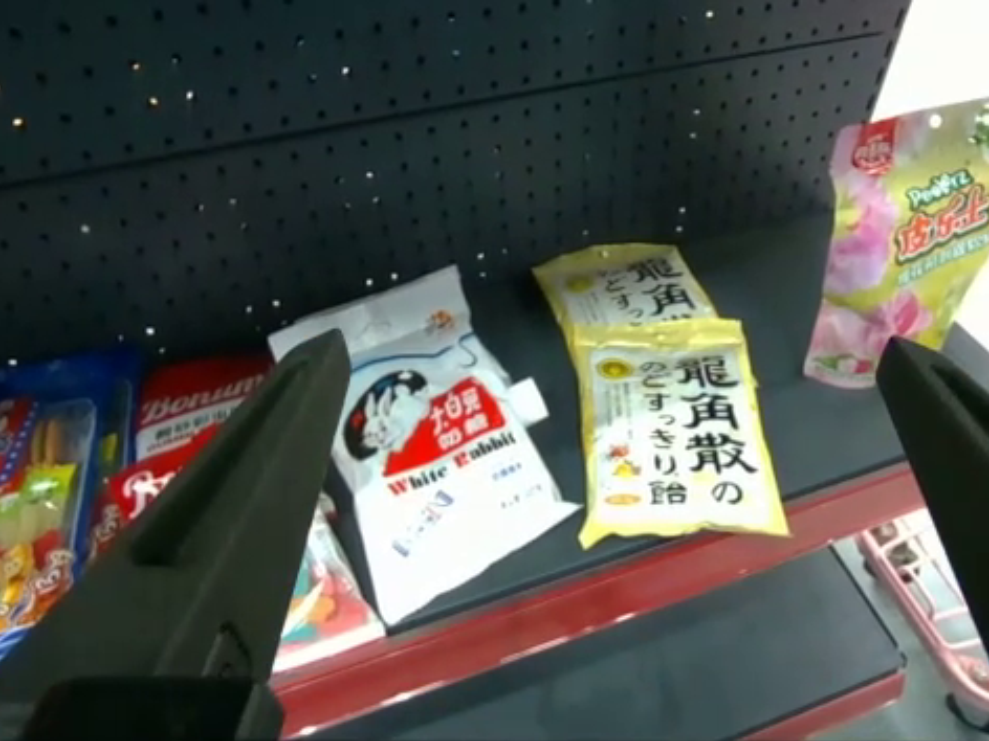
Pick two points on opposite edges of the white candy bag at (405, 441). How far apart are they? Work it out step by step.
True size ≈ 11.9 cm
Endpoints: (342, 473), (507, 391)
Apparent size = √((507 − 342)² + (473 − 391)²) = 184 px
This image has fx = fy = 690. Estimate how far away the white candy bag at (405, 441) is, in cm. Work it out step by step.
Depth = focal length × true size / apparent size = 690 × 11.9 / 184 = 44.6 cm
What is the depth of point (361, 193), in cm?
50.2
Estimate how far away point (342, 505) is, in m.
0.437
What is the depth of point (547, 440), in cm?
48.1
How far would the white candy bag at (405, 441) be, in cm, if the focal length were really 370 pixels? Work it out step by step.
Depth = focal length × true size / apparent size = 370 × 11.9 / 184 = 23.9 cm
